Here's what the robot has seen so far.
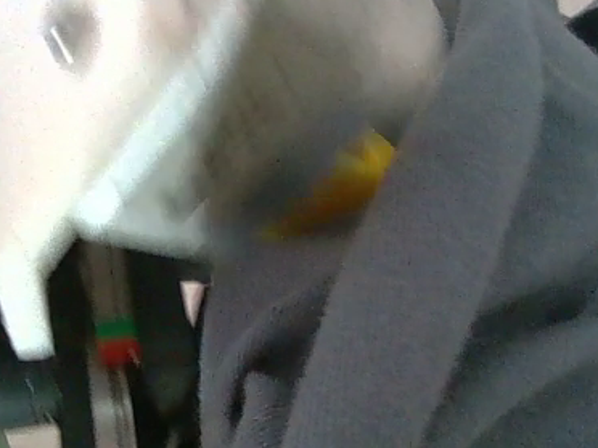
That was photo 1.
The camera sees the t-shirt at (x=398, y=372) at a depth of 6.1 centimeters.
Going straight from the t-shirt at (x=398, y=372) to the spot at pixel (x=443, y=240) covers 1.5 centimeters.
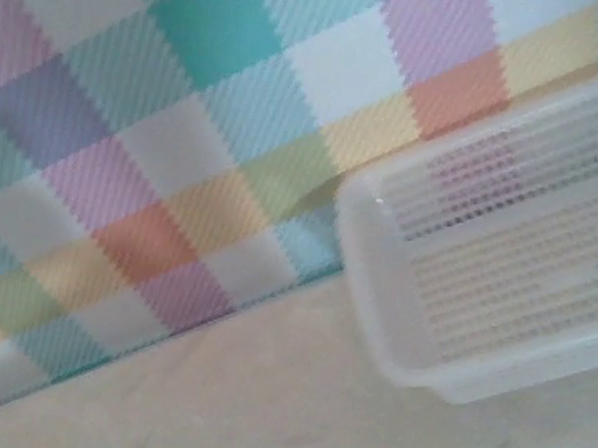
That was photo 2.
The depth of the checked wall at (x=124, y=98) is 56.8 centimeters.
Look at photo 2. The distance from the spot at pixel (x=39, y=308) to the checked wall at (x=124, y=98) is 28.7 centimeters.
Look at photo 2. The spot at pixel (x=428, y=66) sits 60.5 centimeters from the camera.
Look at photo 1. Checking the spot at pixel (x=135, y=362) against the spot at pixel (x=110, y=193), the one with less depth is the spot at pixel (x=110, y=193).
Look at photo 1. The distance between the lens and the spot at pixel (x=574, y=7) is 31.5 centimeters.
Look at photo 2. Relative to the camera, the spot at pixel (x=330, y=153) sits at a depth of 64.2 centimeters.
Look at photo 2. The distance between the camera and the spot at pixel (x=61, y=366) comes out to 76.3 centimeters.
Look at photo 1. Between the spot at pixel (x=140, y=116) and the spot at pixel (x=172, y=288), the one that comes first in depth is the spot at pixel (x=140, y=116).
